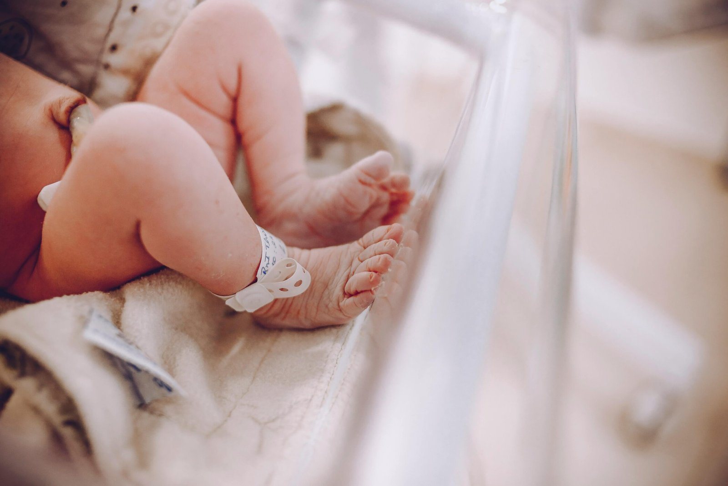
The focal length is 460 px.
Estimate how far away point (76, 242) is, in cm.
20.7
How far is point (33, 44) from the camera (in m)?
0.27
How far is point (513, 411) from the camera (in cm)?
13.7
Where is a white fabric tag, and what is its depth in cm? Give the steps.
Position in the image: (131, 360)
Endpoints: (88, 320), (184, 396)
Size in pixels = sqrt((184 - 88)**2 + (396 - 320)**2) = 122 px
Physical size ~ 4.7 cm
Distance = focal length * physical size / size in pixels = 460 * 4.7 / 122 = 17.7 cm
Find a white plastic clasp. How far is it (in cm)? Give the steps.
Position in the image: (272, 286)
Endpoints: (230, 306), (305, 271)
Size in pixels = sqrt((305 - 230)**2 + (306 - 271)**2) = 83 px
Physical size ~ 4.0 cm
Distance = focal length * physical size / size in pixels = 460 * 4.0 / 83 = 22.2 cm
